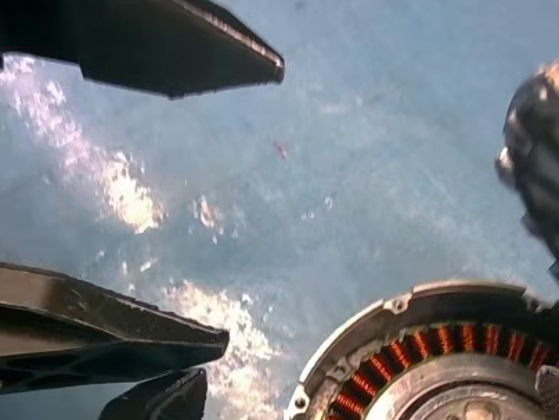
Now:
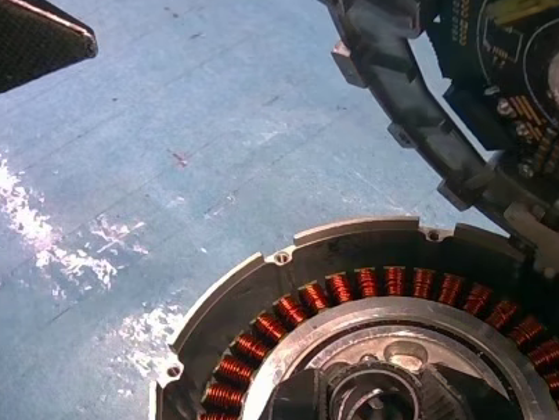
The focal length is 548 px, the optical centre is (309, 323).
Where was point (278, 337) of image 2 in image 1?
[388, 379]
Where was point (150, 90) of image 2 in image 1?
hidden
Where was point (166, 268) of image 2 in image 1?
[263, 265]
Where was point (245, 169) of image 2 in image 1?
[343, 173]
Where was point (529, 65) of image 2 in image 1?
out of view
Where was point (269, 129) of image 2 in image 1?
[368, 132]
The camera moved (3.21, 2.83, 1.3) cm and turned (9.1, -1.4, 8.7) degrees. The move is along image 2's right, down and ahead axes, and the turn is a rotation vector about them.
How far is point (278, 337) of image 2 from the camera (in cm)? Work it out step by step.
In image 1: (388, 379)
Lens distortion: small
Without the rotation = (388, 379) rotated by (-9.1, 1.4, -8.7) degrees = (419, 455)
Parallax in x = 419 - 278 = 141 px
Pixels from centre = 419 - 309 = 110 px
Depth = (focal length × move right - pixels from centre × move ahead) / parallax = (548 × 3.21 - 110 × 1.3) / 141 = (1759.08 - 143) / 141 = 1616.08 / 141 = 11.5 cm
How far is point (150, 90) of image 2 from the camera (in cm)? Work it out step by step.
In image 1: hidden, so can't triangulate
Depth by eye ≈ 20.8 cm
